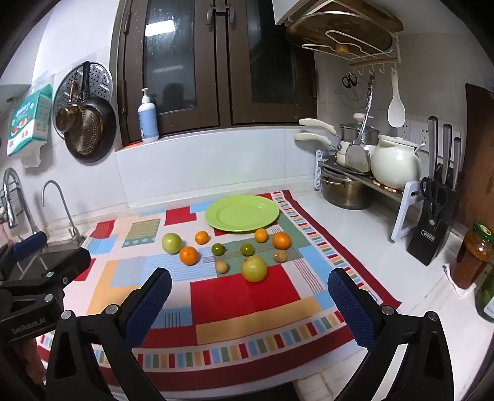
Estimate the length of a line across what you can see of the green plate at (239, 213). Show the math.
Real size ≈ 21.9 cm
Edges: (205, 215), (279, 212)
Apparent size = sqrt((279 - 205)^2 + (215 - 212)^2) = 74 px
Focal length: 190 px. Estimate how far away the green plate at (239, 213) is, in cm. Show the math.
Distance from the camera = focal length * real size / apparent size = 190 * 21.9 / 74 = 56.2 cm
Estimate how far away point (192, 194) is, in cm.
63.0
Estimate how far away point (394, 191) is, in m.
0.380
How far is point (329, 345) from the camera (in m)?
0.210
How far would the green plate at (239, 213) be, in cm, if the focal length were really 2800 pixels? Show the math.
Distance from the camera = focal length * real size / apparent size = 2800 * 21.9 / 74 = 828.6 cm
